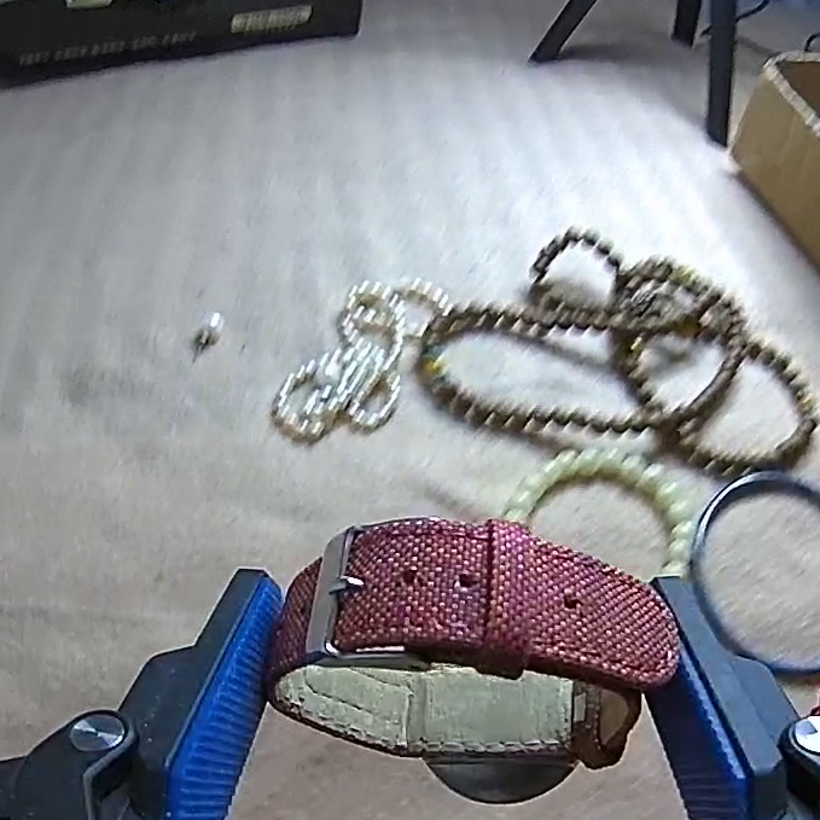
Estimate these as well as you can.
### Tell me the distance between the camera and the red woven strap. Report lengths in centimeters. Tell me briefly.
8.7 cm, roughly.

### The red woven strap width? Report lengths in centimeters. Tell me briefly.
Approximately 1.9 cm.

